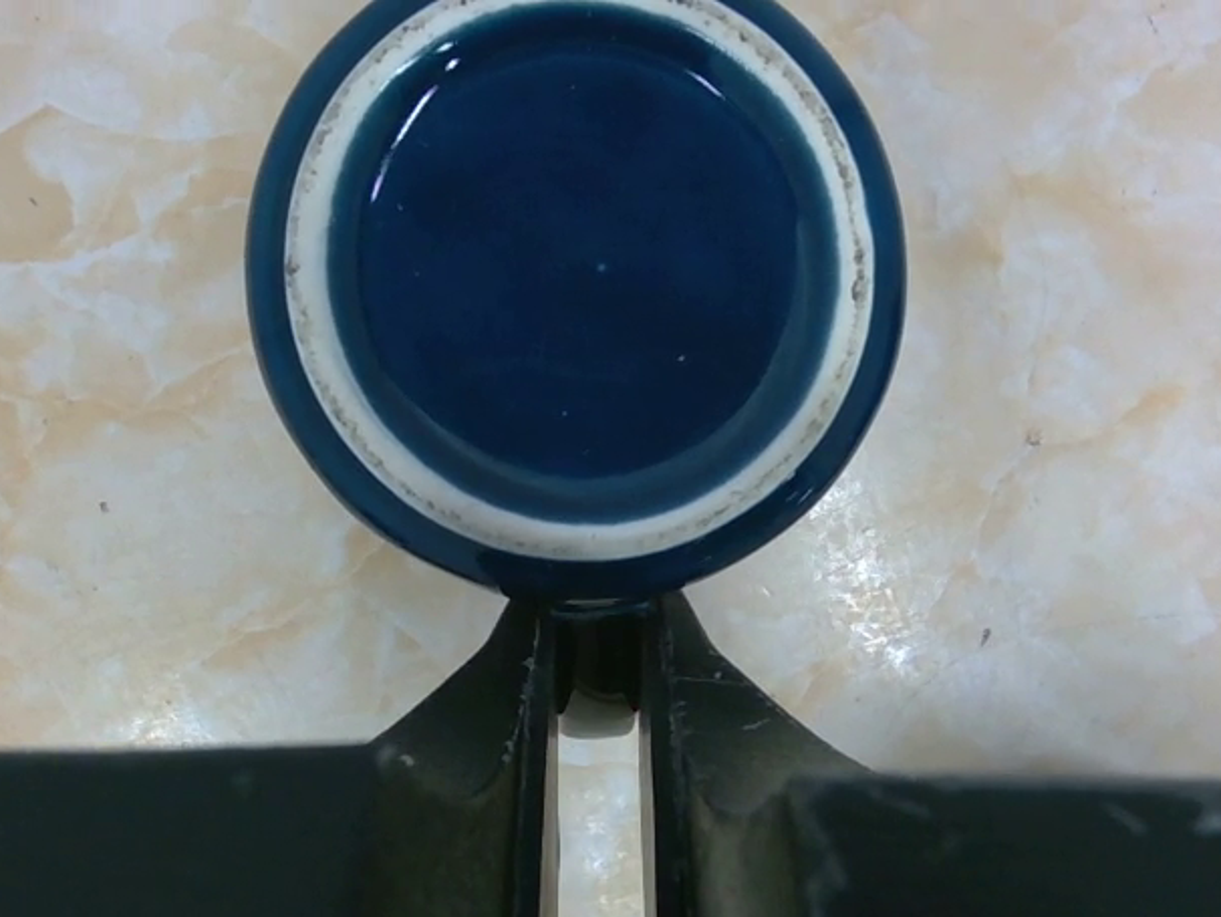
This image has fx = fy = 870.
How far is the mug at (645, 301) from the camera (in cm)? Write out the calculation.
Actual span: about 7.9 cm
Edges: (248, 301), (903, 301)
Span in pixels = 903 - 248 = 655 px
Distance from the camera = focal length * actual span / span in pixels = 870 * 7.9 / 655 = 10.5 cm
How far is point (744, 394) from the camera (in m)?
0.107
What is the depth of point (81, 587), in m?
0.182
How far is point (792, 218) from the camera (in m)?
0.106
